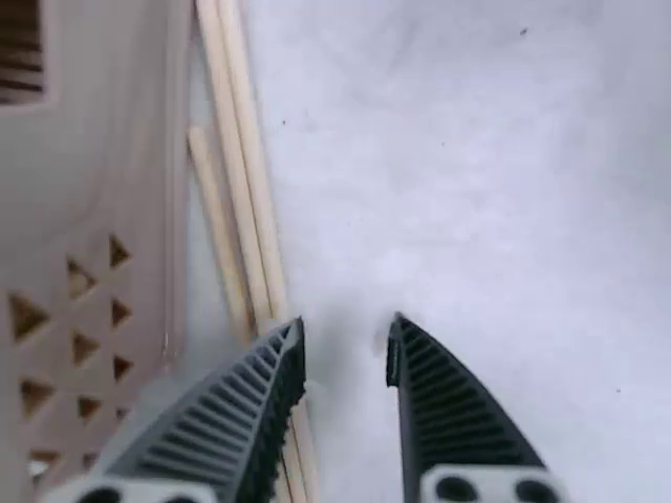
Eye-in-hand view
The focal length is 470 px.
Operator: Not the pixel distance, the real one: how far is the point at <172, 232> from the point at <610, 132>? No need to be exact. Use a full sentence.
Robot: The point at <610, 132> lies at a distance from the point at <172, 232> of about 13 cm.
Operator: depth from camera for the point at <469, 301>
No need to be exact. Use a full sentence.
Robot: The camera sees the point at <469, 301> at a depth of 15 cm.
Operator: In terms of distance from the camera, does the point at <418, 399> exceed the point at <172, 232>?
Robot: No
Operator: If you stretched a string from the point at <173, 44> straight to the point at <181, 483>, how long would it be? No need to be exact. Use a full sentence.
Robot: Taking depth into account, the point at <173, 44> and the point at <181, 483> are 11 cm apart.
Operator: Camera distance of the point at <610, 132>? No need to be exact. Use a full sentence.
Robot: The distance between the camera and the point at <610, 132> comes out to 14 cm.
Operator: Give me the range from the camera to the point at <536, 406>. No need to be exact. Use a full sentence.
Robot: Along the camera's viewing axis, the point at <536, 406> is 16 cm out.
Operator: Camera distance of the point at <173, 44>? No need to be exact. Use a full sentence.
Robot: The camera sees the point at <173, 44> at a depth of 13 cm.
Operator: What's the camera's distance to the point at <181, 483>? No need to be exact. Use a full sentence.
Robot: The estimated depth of the point at <181, 483> from the camera is 8 cm.
